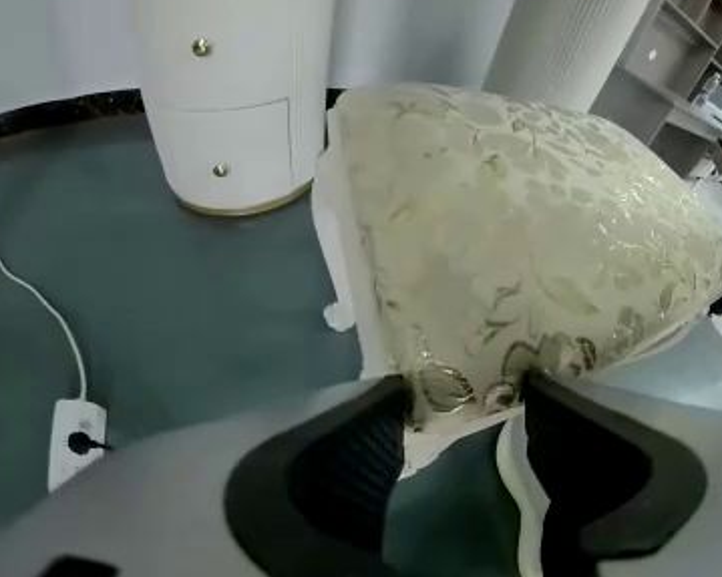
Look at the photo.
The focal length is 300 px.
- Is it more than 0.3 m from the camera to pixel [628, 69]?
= Yes.
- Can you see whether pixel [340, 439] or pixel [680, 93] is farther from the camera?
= pixel [680, 93]
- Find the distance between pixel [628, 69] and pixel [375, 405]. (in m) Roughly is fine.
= 1.32
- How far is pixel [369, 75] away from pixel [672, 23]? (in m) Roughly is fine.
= 1.26
